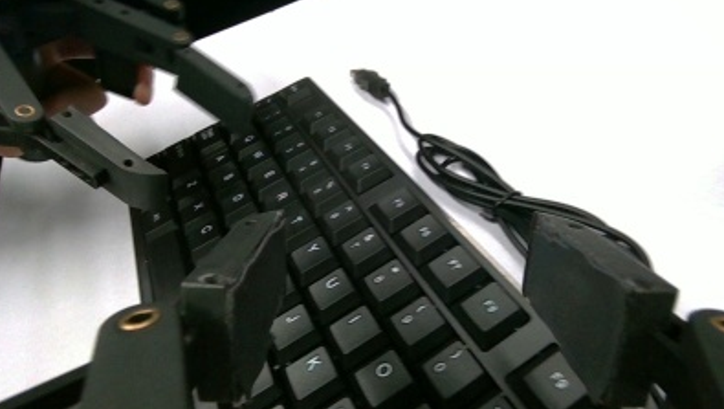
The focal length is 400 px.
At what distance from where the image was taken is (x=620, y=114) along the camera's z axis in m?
0.207

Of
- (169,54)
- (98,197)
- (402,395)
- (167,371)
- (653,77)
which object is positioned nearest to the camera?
(167,371)

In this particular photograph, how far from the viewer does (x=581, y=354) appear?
2.97 inches

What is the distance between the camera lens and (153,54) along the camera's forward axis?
0.196 meters

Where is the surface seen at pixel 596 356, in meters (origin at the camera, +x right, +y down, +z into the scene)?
(0.042, 0.027, 0.070)

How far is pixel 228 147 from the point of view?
8.97 inches

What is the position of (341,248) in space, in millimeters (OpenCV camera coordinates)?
(-8, 18, 160)

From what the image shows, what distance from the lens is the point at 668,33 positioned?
0.808 feet

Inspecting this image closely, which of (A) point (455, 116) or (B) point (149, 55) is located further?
(A) point (455, 116)

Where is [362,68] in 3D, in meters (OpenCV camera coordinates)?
(0.000, -0.099, 0.292)

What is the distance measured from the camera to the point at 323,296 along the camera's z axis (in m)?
0.146

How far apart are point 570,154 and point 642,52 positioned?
0.106 meters

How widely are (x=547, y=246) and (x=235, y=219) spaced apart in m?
0.139

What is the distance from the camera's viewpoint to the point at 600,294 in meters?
0.070

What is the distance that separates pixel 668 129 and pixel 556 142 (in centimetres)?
5.3

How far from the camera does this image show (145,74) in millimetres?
218

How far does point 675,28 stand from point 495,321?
0.817 ft

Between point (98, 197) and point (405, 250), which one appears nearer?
point (405, 250)

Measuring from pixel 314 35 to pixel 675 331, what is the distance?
34.0 cm

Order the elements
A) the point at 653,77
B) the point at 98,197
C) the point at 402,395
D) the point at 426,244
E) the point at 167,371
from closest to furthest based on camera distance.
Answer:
the point at 167,371 → the point at 402,395 → the point at 426,244 → the point at 653,77 → the point at 98,197

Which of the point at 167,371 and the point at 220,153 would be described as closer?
the point at 167,371

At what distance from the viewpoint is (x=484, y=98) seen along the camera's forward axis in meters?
0.239

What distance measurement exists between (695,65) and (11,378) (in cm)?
37.8
